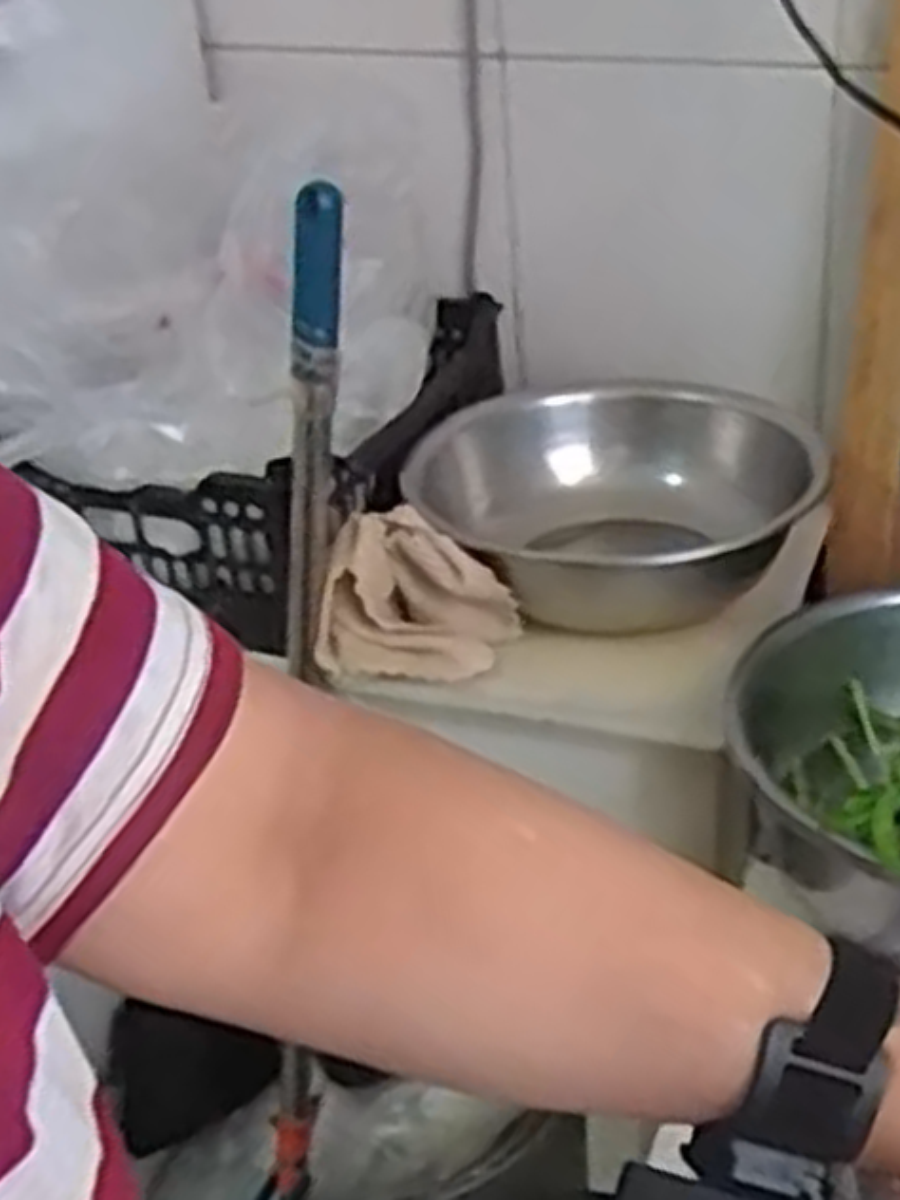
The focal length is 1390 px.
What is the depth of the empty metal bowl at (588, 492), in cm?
94.2
